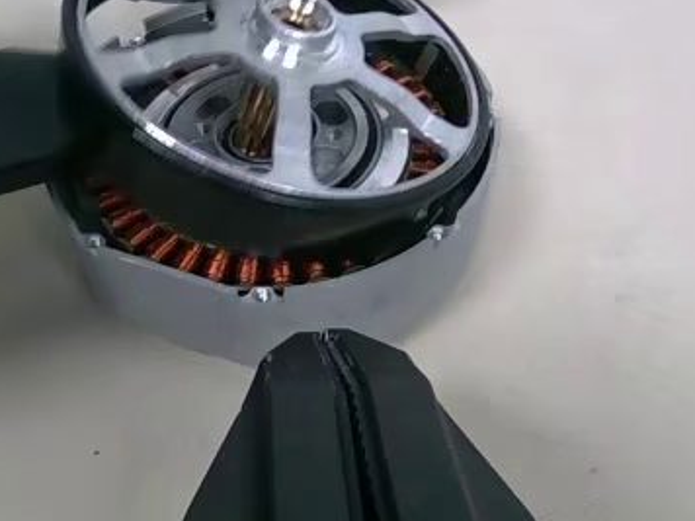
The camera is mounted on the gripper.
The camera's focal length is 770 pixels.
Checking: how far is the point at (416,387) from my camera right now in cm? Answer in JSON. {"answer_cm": 8}
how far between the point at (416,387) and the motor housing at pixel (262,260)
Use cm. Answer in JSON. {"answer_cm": 6}
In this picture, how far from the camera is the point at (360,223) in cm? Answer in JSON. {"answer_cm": 13}
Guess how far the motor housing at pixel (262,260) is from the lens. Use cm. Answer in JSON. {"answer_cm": 13}
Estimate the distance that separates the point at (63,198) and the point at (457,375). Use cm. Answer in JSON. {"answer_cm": 8}
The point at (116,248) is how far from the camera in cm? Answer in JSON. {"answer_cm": 13}
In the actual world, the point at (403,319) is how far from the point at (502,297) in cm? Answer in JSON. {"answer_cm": 2}
